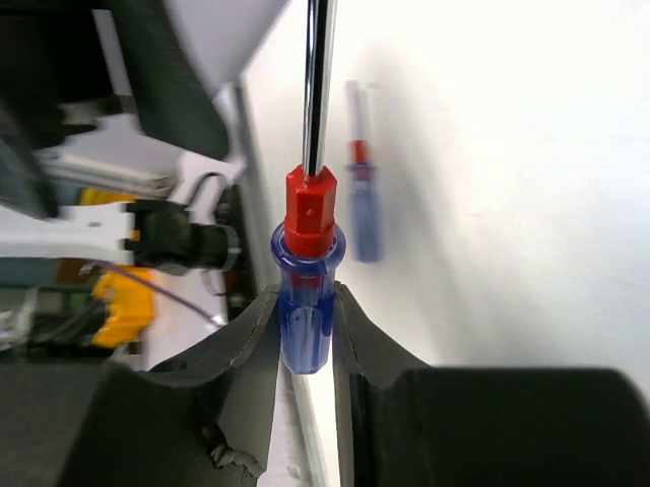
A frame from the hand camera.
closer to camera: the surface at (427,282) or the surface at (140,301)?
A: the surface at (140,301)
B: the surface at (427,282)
B
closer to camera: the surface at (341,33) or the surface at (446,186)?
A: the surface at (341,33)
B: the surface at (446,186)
B
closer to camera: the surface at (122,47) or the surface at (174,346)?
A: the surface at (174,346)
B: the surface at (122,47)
B
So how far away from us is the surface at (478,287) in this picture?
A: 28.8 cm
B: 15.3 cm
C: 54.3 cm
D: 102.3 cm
A
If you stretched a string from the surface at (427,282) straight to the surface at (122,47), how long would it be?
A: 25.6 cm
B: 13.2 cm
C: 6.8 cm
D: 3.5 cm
A
